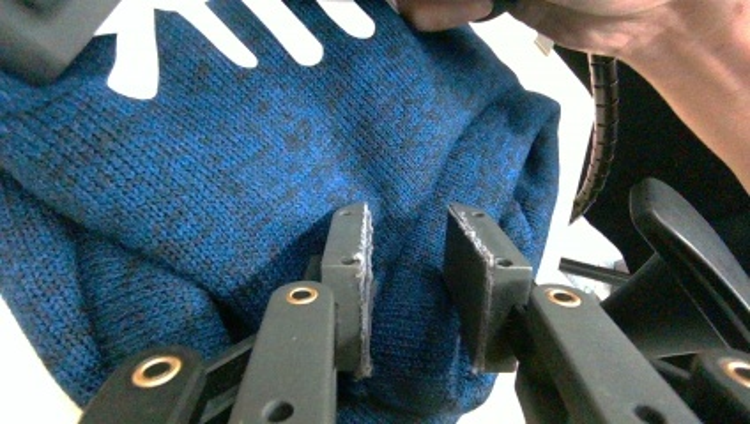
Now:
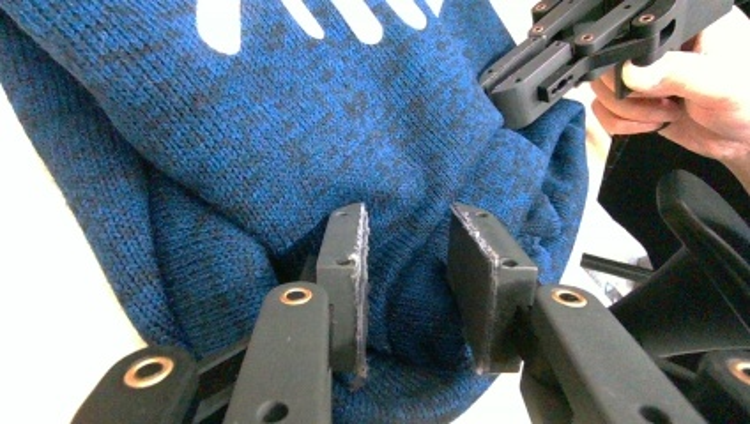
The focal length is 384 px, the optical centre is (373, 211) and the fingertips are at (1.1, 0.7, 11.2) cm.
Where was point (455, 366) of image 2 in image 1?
[417, 411]
